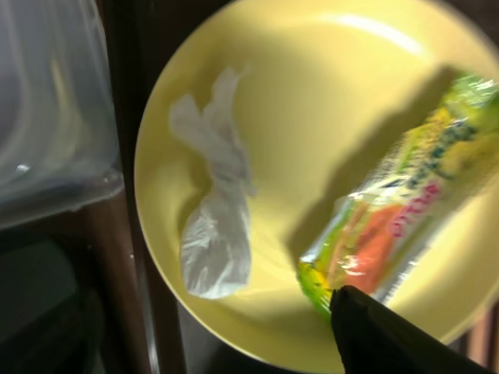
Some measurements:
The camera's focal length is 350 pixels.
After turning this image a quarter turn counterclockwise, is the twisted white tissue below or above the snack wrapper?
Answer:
below
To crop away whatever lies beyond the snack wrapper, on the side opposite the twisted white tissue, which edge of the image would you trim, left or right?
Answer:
right
